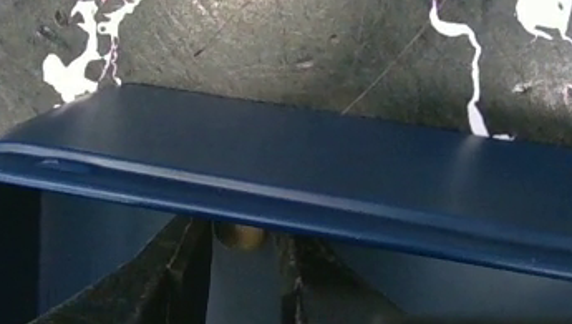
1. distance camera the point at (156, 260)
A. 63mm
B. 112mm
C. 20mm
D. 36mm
B. 112mm
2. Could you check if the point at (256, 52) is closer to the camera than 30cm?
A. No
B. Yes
B. Yes
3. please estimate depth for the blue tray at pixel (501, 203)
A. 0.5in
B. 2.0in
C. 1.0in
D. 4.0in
D. 4.0in
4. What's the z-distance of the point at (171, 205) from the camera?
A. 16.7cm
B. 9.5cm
B. 9.5cm
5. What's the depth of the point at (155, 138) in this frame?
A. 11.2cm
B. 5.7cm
A. 11.2cm
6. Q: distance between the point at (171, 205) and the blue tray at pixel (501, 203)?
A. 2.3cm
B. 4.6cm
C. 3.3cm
B. 4.6cm
